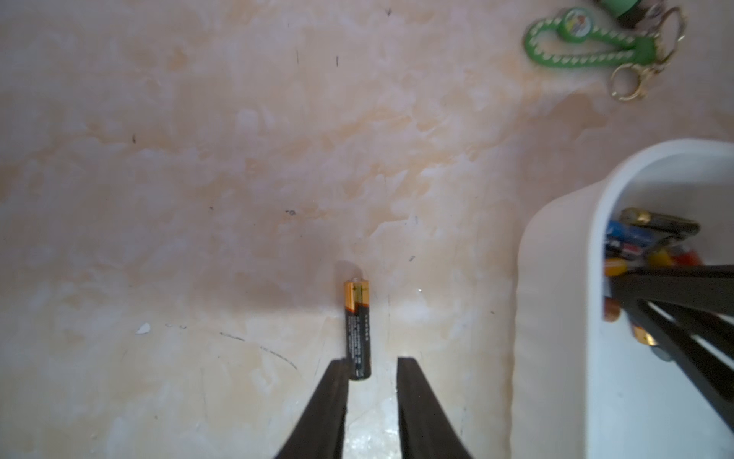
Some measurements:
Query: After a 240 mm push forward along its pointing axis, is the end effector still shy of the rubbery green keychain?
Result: No.
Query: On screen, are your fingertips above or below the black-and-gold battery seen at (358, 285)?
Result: Below.
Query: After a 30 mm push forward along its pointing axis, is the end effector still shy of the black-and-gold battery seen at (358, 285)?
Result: Yes.
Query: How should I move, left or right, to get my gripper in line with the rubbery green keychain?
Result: right
